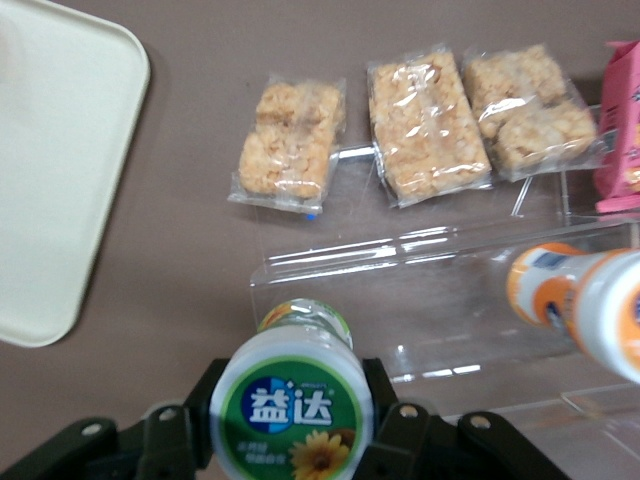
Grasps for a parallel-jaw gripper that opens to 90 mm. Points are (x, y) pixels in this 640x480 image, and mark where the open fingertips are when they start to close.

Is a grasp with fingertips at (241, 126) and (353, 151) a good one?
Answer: Yes

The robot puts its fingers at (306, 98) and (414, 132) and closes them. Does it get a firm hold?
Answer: No

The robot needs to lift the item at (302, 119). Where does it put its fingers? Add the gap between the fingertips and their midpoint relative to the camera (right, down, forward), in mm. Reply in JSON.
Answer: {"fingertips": [[240, 124], [354, 152]], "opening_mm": 88, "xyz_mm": [-20, -77, 289]}

